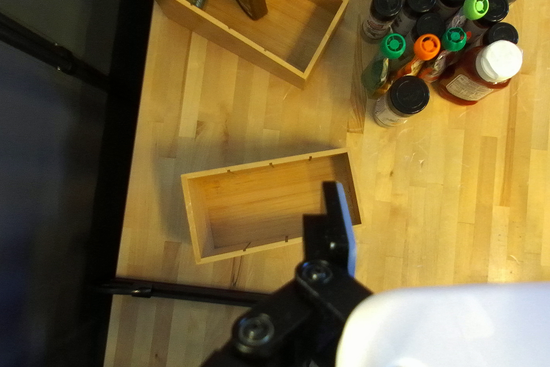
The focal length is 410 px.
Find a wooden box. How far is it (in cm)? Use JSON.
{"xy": [249, 200], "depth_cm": 67.0}
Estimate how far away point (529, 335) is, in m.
0.070
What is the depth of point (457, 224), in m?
0.674
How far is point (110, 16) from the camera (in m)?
0.871
